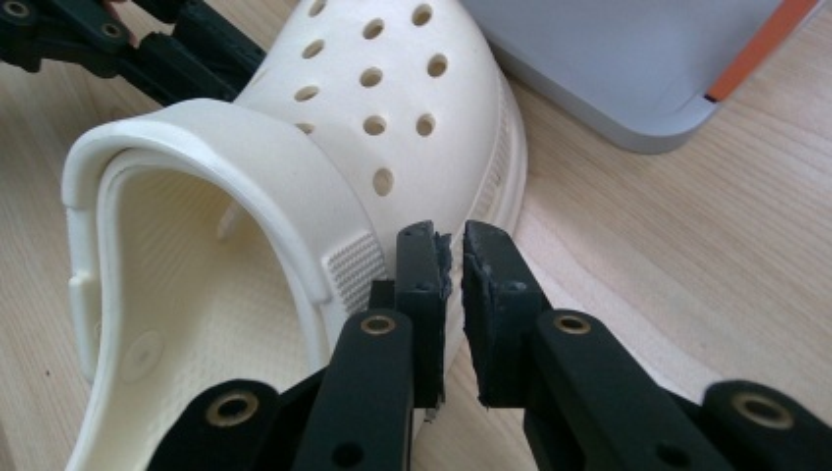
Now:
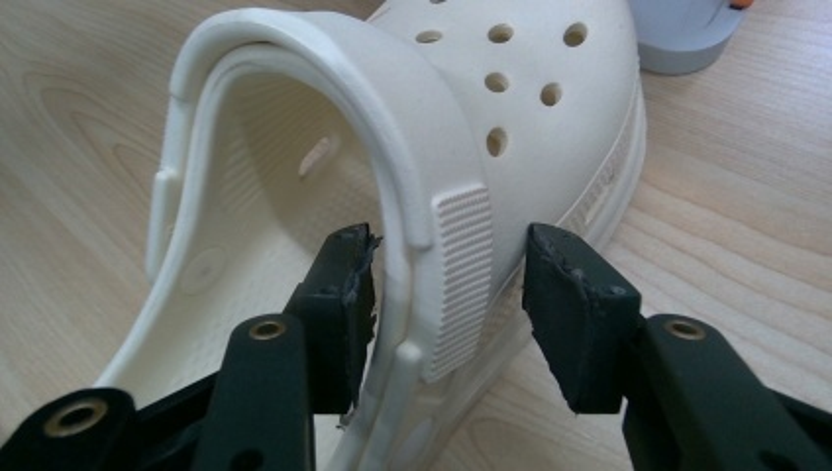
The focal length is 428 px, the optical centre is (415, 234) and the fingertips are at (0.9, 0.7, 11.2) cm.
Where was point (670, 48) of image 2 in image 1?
[634, 127]
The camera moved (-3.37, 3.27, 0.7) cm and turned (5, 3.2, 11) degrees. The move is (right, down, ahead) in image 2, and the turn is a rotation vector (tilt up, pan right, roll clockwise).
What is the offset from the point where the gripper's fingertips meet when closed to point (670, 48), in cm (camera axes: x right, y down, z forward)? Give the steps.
Match in image 1: (634, 127)
Lens distortion: small
Without the rotation = (634, 127) rotated by (-5, -3.2, -11) degrees = (581, 132)
Disparity in x = 581 - 670 = -89 px
Pixels from centre = 581 - 415 = 166 px
Depth = (focal length * move right - pixels from centre * move ahead) / disparity = (428 * (-3.37) - 166 * 0.7) / (-89) = (-1442.36 - 116.2) / (-89) = -1558.56 / (-89) = 17.5 cm
Right of the camera = (x - centre x) * depth / focal length = (670 - 415) * 17.5 / 428 = 10.4 cm
Down from the camera = (y - centre y) * depth / focal length = (48 - 234) * 17.5 / 428 = -7.6 cm
From the fingertips = (right, down, depth) - fingertips = (10.4, -7.6, 17.5) - (0.9, 0.7, 11.2) = (9.5, -8.3, 6.3) cm
Between the fingers? no
